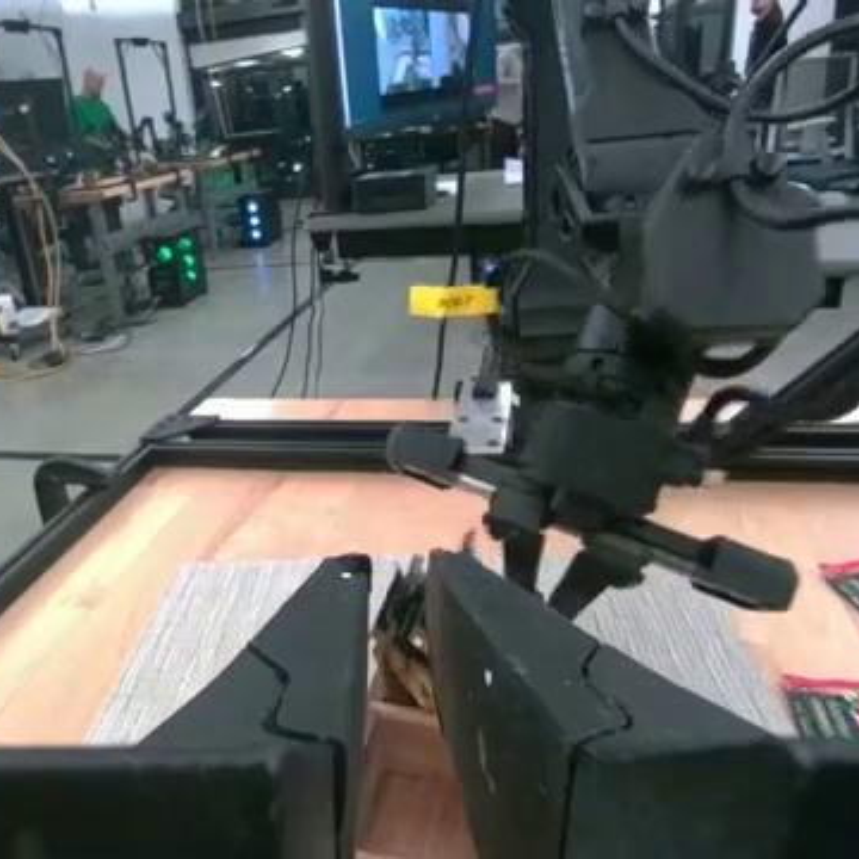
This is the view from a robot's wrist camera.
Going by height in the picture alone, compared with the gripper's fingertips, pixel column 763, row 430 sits higher.
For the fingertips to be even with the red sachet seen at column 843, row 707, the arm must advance 8.4 inches.
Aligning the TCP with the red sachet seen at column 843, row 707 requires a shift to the right.
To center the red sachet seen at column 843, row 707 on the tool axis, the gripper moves 9.8 inches right and 7.8 inches down.
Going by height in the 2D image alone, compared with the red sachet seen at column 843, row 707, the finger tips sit higher.
